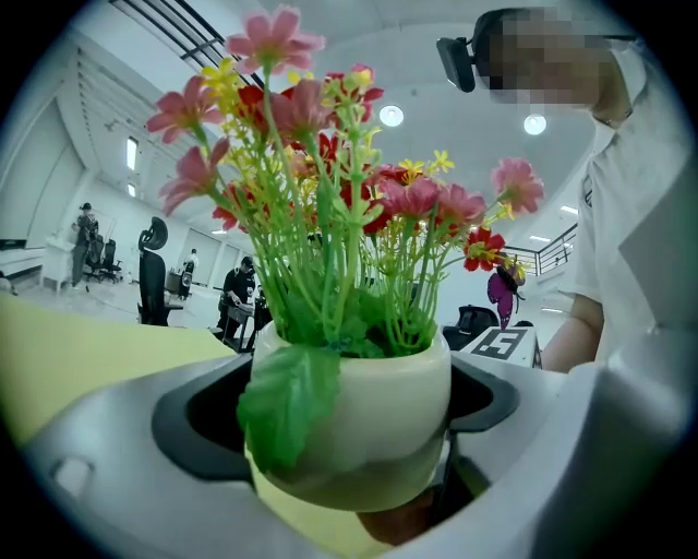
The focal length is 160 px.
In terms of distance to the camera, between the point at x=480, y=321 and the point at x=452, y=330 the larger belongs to the point at x=452, y=330.
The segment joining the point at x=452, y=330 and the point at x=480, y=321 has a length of 23.2 centimeters.
